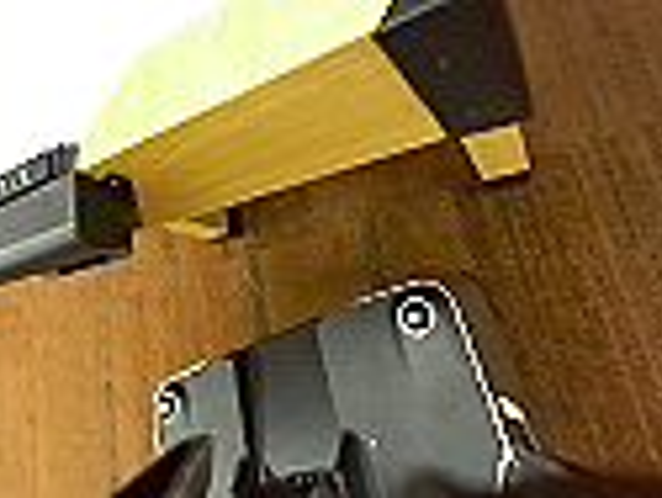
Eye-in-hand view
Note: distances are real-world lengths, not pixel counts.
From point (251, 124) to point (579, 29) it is 0.867m.
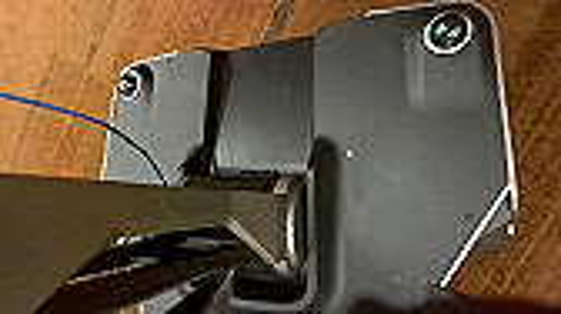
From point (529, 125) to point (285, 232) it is 0.528m.
